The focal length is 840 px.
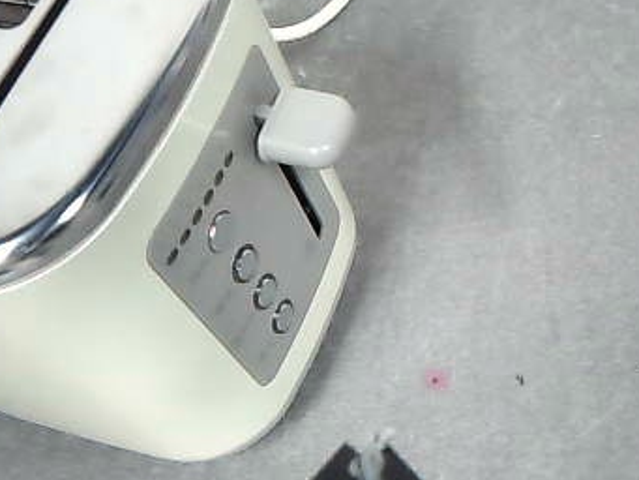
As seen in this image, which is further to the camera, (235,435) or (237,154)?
(235,435)

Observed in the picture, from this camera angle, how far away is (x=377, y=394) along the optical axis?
1.212 feet

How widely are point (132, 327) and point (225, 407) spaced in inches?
2.86

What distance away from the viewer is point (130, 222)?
0.24 m

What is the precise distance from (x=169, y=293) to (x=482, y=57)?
25.6cm

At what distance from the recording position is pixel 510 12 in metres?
0.46

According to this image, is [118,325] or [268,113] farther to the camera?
[268,113]

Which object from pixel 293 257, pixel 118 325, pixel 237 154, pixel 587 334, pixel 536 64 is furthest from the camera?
pixel 536 64

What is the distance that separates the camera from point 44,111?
24.6 centimetres

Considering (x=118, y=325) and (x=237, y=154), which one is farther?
(x=237, y=154)

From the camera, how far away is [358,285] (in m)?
0.40

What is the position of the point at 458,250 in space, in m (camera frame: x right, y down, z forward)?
(0.065, 0.005, 0.395)

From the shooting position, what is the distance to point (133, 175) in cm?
23.9

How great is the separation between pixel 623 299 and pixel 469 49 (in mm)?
169

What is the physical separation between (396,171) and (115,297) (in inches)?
8.32

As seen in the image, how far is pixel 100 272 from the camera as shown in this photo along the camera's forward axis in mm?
241

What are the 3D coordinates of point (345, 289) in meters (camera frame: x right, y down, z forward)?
(0.012, 0.024, 0.401)

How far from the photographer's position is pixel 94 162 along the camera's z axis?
234 mm

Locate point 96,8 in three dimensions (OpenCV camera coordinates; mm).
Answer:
(-66, -68, 263)

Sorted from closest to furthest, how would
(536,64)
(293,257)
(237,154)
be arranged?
(237,154) → (293,257) → (536,64)

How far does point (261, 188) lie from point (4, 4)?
123 millimetres

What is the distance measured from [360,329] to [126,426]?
119 mm

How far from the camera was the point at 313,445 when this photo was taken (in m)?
0.37
